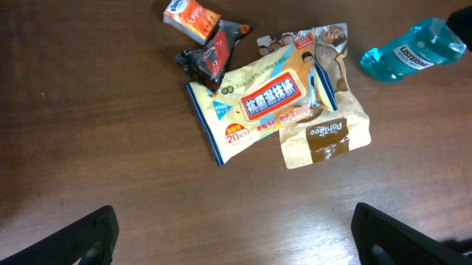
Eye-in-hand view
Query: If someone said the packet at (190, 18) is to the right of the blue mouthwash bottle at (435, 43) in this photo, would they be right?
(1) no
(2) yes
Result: 1
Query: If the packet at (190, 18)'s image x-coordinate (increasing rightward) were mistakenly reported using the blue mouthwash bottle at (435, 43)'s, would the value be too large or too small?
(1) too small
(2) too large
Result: 2
